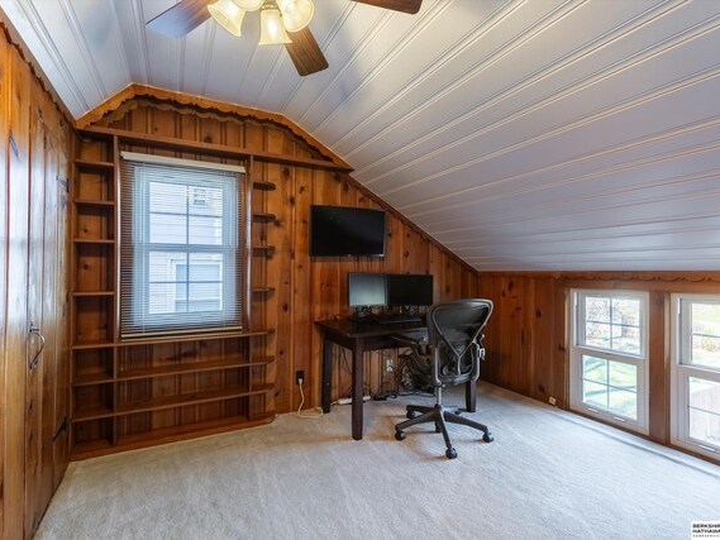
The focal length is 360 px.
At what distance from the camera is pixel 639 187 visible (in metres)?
1.83

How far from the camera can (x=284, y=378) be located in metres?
3.03

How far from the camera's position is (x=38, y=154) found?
1.63 m

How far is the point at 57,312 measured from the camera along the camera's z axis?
197cm

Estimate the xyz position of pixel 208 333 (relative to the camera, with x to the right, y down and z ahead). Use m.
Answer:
(-1.13, 0.47, 2.64)

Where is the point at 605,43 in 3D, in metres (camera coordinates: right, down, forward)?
(0.89, -0.82, 1.29)

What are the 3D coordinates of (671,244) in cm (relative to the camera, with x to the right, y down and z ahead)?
(187, -15, 214)

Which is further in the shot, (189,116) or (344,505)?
(189,116)

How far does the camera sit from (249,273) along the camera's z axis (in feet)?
8.87

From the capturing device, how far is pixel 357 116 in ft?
7.81

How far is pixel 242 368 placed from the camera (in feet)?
9.36

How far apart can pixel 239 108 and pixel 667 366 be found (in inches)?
140

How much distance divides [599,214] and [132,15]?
2690mm

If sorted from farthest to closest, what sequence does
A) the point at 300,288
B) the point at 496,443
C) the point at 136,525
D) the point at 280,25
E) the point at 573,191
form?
the point at 300,288 > the point at 496,443 > the point at 573,191 > the point at 136,525 > the point at 280,25

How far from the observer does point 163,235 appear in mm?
2594

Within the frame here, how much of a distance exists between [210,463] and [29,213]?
1.70m

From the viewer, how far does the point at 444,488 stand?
1.98 m

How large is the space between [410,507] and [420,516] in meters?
0.07

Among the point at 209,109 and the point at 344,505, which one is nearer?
the point at 344,505

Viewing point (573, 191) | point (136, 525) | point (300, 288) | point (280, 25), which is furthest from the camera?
point (300, 288)

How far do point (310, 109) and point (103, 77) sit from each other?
122 cm

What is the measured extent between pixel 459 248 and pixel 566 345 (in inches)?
50.5

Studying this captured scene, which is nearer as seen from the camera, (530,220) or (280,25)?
(280,25)
